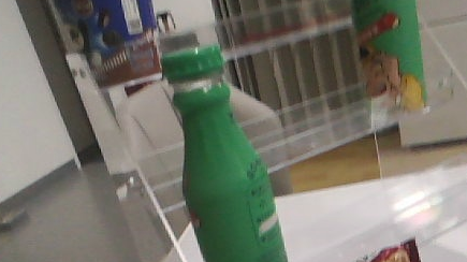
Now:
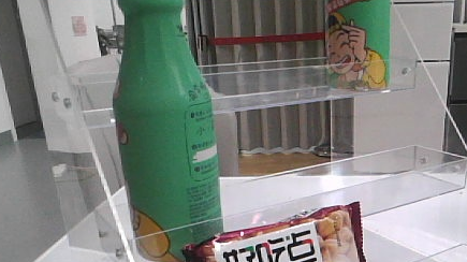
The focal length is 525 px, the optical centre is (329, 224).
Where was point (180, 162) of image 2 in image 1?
[249, 236]
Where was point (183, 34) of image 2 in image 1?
[234, 121]
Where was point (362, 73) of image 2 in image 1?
[399, 98]
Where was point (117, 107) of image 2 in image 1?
[187, 196]
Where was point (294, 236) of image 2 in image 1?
out of view
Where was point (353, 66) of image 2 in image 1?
[390, 93]
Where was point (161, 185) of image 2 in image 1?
[234, 259]
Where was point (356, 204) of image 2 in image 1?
[412, 241]
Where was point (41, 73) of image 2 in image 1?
[111, 159]
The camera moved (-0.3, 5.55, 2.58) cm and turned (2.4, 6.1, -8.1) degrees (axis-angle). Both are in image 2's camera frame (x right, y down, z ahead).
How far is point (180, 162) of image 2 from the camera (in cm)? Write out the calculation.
Match in image 1: (249, 236)
Lens distortion: small
Corrected for the turn = (249, 236) rotated by (-2.4, -6.1, 8.1) degrees = (188, 243)
Shift in y = 243 − 162 = 81 px
Pixels from centre = 243 − 224 = 19 px
Depth = (focal length × move down − pixels from centre × move ahead) / shift = (525 × 5.55 − 19 × 2.58) / 81 = (2913.75 − 49.02) / 81 = 2864.73 / 81 = 35.4 cm
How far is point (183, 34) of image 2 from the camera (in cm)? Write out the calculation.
Match in image 1: (234, 121)
Lens distortion: small
Corrected for the turn = (234, 121) rotated by (-2.4, -6.1, 8.1) degrees = (190, 125)
Shift in y = 125 − 34 = 91 px
Pixels from centre = 125 − 224 = -99 px
Depth = (focal length × move down − pixels from centre × move ahead) / shift = (525 × 5.55 − (-99) × 2.58) / 91 = (2913.75 − (-255.42)) / 91 = 3169.17 / 91 = 34.8 cm
